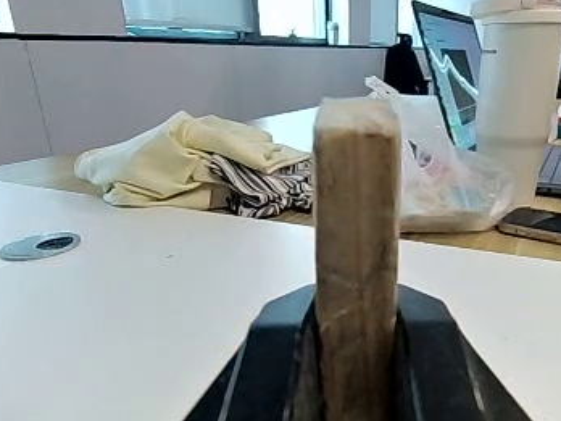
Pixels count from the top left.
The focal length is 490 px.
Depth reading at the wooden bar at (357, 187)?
approx. 0.072 m

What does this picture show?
It shows a close-up of a wooden piece held by a gripper in an office-like room, with various items on the desk behind it.

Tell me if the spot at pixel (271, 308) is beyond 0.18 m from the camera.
no

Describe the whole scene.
A dark gripper holds an upright piece of wood over a white tabletop. Behind it, on a wooden surface, are pale yellow and striped cloth, a plastic bag, a white cup-like container, a phone and a laptop. A light-coloured partition and windows are in the background.

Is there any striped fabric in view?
Yes, there is.

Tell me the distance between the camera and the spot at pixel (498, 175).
approx. 0.493 m

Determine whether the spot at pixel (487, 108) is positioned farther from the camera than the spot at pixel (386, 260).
yes

